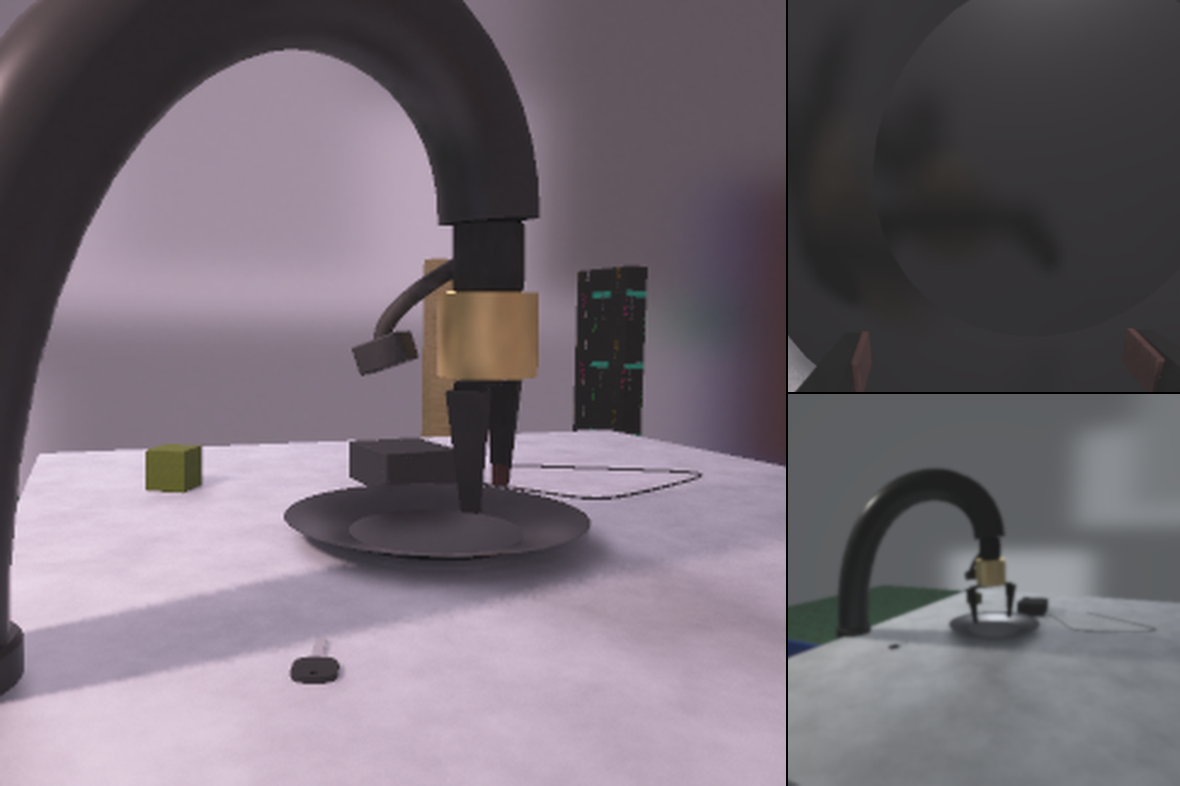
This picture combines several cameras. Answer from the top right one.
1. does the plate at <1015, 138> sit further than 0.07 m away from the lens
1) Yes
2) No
1
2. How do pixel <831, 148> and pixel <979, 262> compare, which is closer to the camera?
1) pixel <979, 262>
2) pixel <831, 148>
2
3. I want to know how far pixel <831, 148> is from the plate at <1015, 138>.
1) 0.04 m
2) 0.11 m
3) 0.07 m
3
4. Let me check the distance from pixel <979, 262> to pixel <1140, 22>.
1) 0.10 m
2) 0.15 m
1
